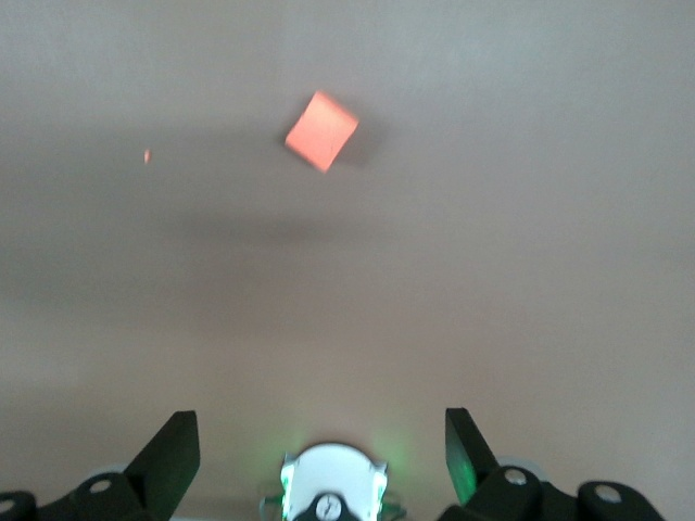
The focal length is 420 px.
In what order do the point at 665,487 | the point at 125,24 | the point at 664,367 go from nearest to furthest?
the point at 125,24 < the point at 664,367 < the point at 665,487

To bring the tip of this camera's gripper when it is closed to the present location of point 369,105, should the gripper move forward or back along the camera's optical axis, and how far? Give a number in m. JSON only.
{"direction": "forward", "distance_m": 0.352}

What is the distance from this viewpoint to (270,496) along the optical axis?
808mm

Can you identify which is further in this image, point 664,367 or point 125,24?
point 664,367

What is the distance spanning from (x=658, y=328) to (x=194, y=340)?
0.703 metres

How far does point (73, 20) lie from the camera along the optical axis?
0.500 m

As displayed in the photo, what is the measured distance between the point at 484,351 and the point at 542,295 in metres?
0.120

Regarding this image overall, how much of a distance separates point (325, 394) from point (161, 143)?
454mm

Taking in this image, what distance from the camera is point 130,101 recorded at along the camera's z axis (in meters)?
0.533

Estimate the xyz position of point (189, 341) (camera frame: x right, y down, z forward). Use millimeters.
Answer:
(-259, 127, 674)

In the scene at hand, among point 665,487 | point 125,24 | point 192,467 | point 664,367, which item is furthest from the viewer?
point 665,487

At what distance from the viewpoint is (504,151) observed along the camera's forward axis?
525mm

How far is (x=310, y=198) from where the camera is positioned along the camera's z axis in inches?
22.33

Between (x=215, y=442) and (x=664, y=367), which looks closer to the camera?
(x=664, y=367)

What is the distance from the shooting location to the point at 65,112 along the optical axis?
0.543m

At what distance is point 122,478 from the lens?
0.353 feet

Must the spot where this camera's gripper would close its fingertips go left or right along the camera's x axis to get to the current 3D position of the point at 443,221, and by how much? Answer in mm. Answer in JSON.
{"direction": "right", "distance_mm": 137}

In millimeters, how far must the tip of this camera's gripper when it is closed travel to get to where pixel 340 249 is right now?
436

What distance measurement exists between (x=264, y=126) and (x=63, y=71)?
260mm

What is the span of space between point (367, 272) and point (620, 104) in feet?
1.233

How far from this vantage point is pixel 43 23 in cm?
50.4

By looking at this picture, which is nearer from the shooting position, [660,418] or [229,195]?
[229,195]

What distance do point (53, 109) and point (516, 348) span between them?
2.385 ft

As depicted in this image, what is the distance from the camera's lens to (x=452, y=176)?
0.542 metres

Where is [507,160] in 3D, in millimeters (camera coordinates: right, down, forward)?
(199, -129, 529)

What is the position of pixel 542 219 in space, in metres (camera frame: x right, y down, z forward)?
(0.255, -0.056, 0.556)

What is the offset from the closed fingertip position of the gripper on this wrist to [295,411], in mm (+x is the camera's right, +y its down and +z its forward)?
(-82, 197, 554)
